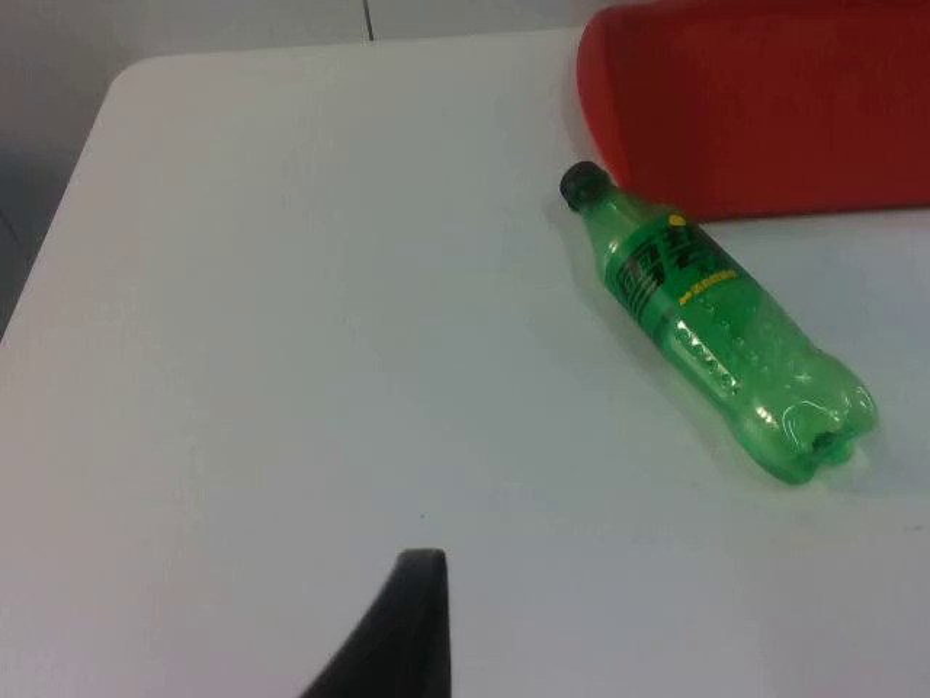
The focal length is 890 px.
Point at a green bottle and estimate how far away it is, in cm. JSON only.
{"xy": [795, 407], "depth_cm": 43.0}
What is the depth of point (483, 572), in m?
0.431
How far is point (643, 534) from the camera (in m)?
0.439
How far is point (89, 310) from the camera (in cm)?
55.8
